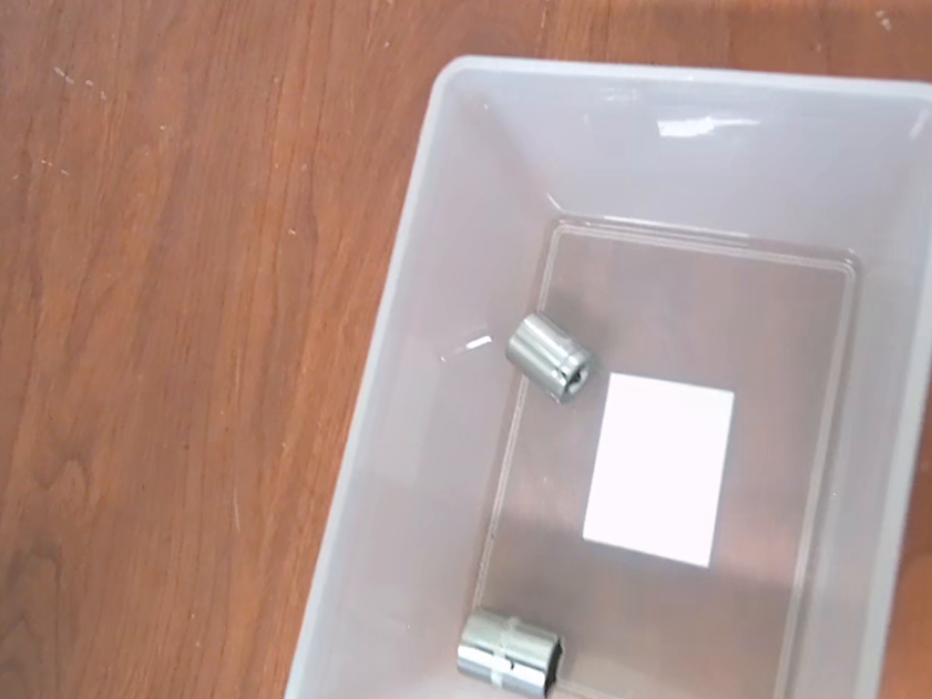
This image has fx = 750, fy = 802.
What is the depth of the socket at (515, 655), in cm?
19.9
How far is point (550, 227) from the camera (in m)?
0.228
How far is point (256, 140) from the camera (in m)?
0.283
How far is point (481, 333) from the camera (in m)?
0.201
